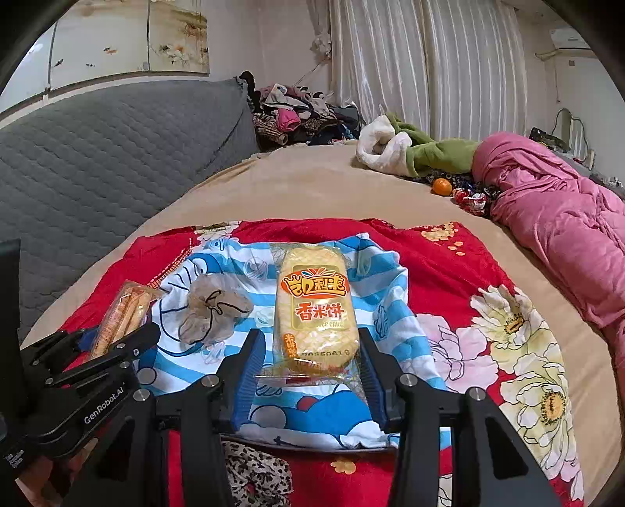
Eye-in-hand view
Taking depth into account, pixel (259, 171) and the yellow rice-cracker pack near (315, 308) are 0.958 m apart.
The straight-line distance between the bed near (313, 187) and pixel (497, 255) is 0.540 m.
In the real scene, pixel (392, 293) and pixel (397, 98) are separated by 2.371 m, point to point.
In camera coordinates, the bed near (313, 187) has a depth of 0.699 m.
